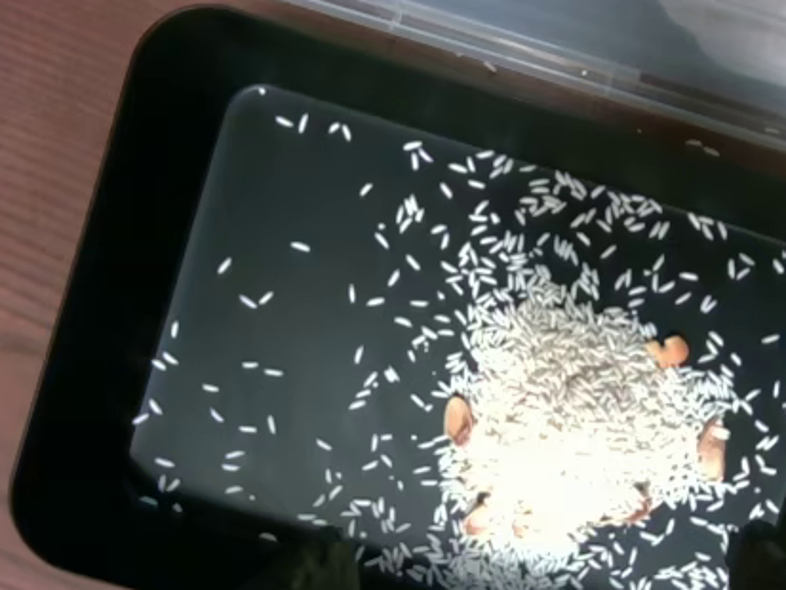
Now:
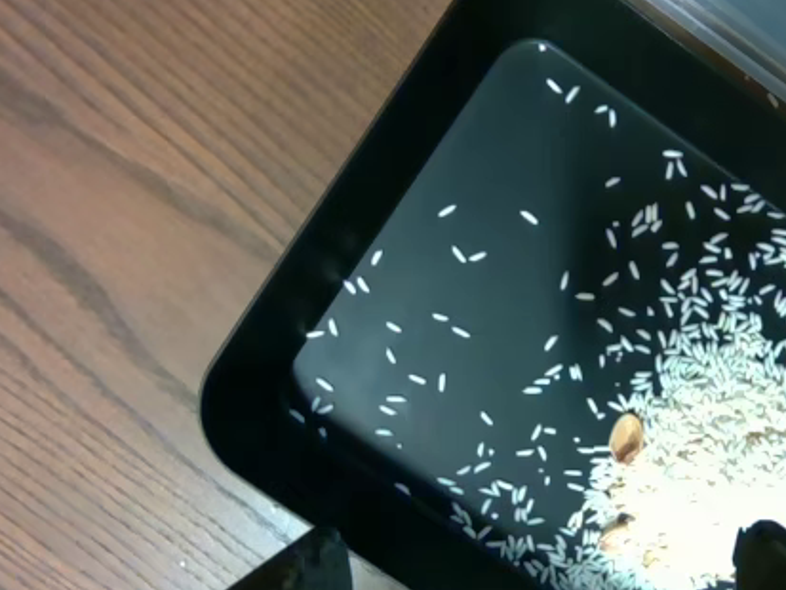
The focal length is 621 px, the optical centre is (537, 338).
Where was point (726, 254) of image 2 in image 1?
[493, 219]
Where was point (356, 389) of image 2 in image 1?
[196, 457]
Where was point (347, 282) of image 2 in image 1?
[155, 361]
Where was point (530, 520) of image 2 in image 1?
[397, 528]
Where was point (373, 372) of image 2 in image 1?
[206, 435]
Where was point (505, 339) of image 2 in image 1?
[317, 366]
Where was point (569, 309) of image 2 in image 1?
[365, 317]
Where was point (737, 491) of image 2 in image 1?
[570, 436]
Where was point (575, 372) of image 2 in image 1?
[391, 374]
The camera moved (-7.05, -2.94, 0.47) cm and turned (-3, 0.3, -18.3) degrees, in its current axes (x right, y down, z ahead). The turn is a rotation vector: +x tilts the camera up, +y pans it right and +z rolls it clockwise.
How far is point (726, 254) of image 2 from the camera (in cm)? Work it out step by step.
Same point in image 1: (493, 219)
Lens distortion: small
With the camera's turn undone = (493, 219) rotated by (3, -0.3, 18.3) degrees = (535, 177)
Shift in x = 535 − 726 = -191 px
Pixels from centre = 535 − 537 = -2 px
Depth = (focal length × move right − pixels from centre × move ahead) ÷ shift = (621 × (-7.05) − (-2) × 0.47) ÷ (-191) = (-4378.05 − (-0.94)) ÷ (-191) = -4377.11 ÷ (-191) = 22.9 cm
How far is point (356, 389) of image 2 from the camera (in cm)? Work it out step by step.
Same point in image 1: (196, 457)
Lens distortion: small
With the camera's turn undone = (196, 457) rotated by (3, -0.3, 18.3) degrees = (178, 311)
Shift in x = 178 − 356 = -178 px
Pixels from centre = 178 − 537 = -359 px
Depth = (focal length × move right − pixels from centre × move ahead) ÷ shift = (621 × (-7.05) − (-359) × 0.47) ÷ (-178) = (-4378.05 − (-168.73)) ÷ (-178) = -4209.32 ÷ (-178) = 23.6 cm
